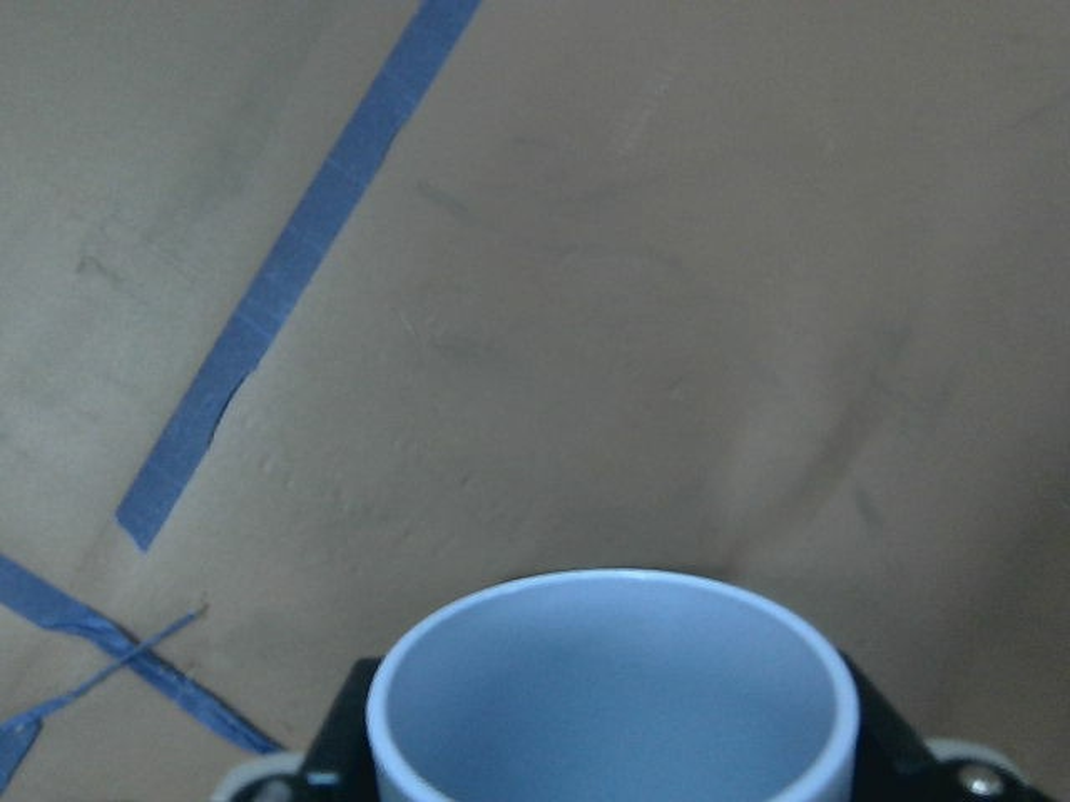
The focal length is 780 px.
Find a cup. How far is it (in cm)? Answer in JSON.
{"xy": [619, 684], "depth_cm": 15.3}
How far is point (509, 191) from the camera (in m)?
0.16
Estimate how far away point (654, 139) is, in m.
0.16
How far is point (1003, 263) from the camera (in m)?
0.16
